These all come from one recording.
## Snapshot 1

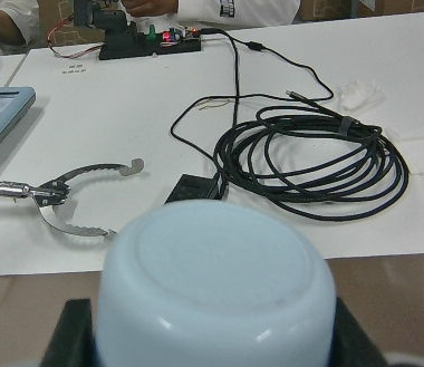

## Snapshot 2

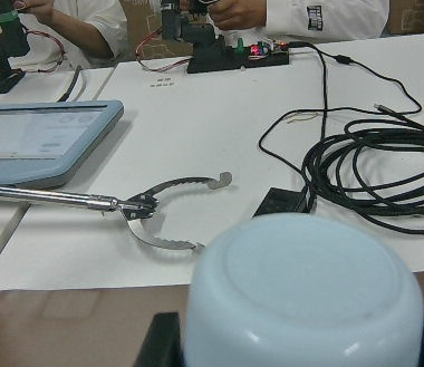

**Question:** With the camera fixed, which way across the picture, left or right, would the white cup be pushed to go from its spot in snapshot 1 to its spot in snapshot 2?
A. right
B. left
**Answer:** A.

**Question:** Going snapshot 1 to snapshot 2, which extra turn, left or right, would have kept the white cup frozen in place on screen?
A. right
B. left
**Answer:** A.

